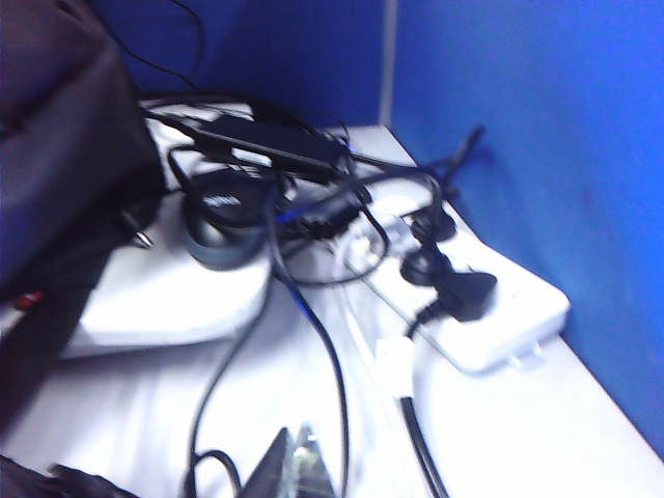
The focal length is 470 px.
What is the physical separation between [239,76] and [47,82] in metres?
0.462

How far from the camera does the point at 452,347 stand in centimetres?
29.6

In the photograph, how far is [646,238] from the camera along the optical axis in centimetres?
24.3

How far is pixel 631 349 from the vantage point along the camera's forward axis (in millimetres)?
264

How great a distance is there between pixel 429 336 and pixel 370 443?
0.280 ft

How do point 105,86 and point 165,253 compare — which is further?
point 165,253

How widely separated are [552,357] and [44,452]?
0.307 meters

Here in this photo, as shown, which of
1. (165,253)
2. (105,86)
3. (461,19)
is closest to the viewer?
(105,86)

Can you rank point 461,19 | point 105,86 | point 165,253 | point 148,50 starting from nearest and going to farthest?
point 105,86
point 165,253
point 461,19
point 148,50

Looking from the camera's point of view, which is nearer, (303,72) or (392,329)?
(392,329)

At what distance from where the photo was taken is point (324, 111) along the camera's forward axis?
2.334ft

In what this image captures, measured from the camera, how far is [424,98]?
1.794 ft

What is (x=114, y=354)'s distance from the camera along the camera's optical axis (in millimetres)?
314

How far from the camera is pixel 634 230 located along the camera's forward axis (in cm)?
25.1

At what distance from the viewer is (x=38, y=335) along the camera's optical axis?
0.238 m

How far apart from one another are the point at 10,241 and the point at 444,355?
25.0 cm

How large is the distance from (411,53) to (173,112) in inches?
12.09

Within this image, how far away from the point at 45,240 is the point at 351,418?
0.616 ft

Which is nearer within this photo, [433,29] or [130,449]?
[130,449]

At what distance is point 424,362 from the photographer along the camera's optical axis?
1.013ft

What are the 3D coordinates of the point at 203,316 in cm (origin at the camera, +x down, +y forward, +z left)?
(4.0, 26.9, 7.6)

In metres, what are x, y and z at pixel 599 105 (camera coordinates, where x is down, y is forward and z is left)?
(-0.080, 0.266, -0.146)

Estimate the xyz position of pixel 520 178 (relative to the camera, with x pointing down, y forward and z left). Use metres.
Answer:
(-0.052, 0.358, -0.138)
